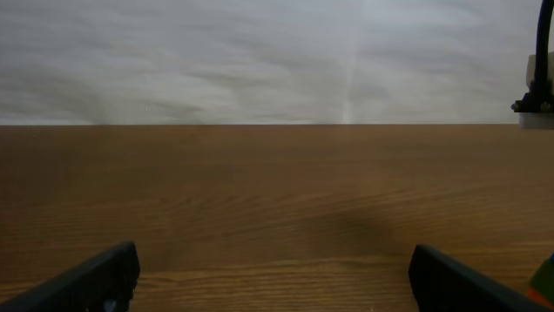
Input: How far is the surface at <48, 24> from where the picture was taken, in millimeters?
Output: Around 503 mm
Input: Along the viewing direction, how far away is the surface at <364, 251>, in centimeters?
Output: Around 33.8 cm
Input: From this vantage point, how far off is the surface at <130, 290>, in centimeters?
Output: Around 9.5 cm
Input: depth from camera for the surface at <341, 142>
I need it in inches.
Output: Around 23.3 in
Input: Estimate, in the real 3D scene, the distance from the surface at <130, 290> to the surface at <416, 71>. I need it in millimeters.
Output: Around 697 mm
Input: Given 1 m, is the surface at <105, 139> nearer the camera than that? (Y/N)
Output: Y
